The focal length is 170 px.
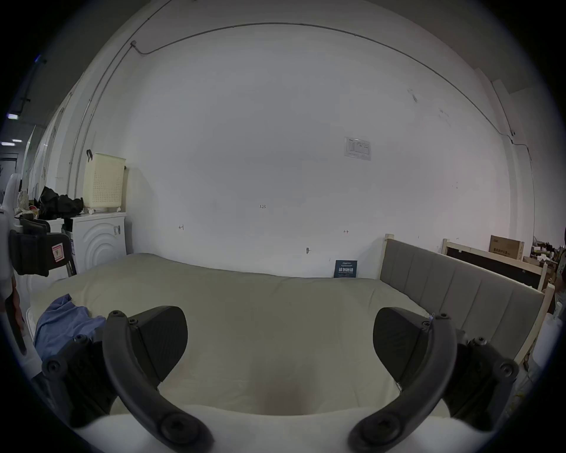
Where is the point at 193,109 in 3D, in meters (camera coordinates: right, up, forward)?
(-0.755, 0.988, 1.052)

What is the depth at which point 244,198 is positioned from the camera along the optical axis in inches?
44.86

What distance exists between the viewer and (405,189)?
1.137 m

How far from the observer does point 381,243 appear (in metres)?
1.176

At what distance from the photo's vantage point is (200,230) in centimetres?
115.8

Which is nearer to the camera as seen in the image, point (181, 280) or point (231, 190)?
point (181, 280)

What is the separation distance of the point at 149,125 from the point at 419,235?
8.798 feet

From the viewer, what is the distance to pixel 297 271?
1.188 meters

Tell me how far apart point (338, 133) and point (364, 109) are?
37.8 cm

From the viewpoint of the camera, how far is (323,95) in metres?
1.058

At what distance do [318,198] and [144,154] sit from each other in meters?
1.583

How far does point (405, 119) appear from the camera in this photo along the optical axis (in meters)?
1.071

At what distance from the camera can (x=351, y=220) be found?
116.0 cm

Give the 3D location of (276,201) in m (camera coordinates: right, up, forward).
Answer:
(-0.047, 0.176, 1.144)

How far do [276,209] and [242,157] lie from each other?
17.68 inches

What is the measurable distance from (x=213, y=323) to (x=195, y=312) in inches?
4.43

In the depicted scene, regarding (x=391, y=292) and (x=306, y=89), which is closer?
(x=391, y=292)

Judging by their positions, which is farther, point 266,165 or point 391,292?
point 266,165

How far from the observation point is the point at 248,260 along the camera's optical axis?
1.177m

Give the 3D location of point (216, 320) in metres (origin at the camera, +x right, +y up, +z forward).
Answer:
(-0.261, -0.369, 0.564)

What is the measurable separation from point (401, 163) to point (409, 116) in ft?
1.848
